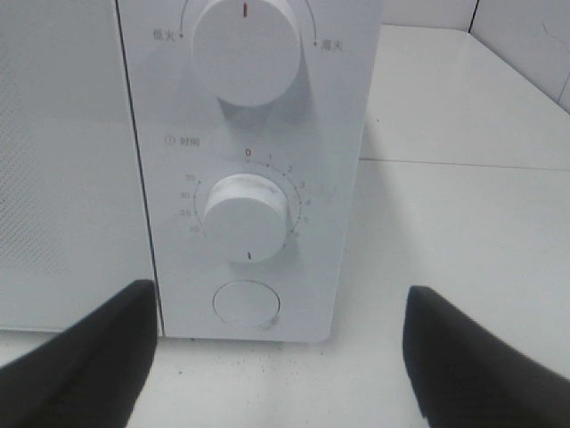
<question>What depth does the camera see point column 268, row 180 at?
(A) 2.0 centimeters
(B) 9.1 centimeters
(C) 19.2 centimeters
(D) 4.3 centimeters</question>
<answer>(C)</answer>
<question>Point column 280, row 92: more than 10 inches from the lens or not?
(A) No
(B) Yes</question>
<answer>(A)</answer>
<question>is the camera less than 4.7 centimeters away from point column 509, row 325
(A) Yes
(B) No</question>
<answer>(B)</answer>
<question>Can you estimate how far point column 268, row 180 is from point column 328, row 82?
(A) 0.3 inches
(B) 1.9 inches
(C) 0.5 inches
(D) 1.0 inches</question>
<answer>(B)</answer>
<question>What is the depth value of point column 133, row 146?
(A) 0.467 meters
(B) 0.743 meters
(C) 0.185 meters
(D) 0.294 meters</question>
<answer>(C)</answer>
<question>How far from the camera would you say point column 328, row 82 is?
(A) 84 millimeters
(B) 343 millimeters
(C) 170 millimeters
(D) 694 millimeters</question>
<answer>(C)</answer>
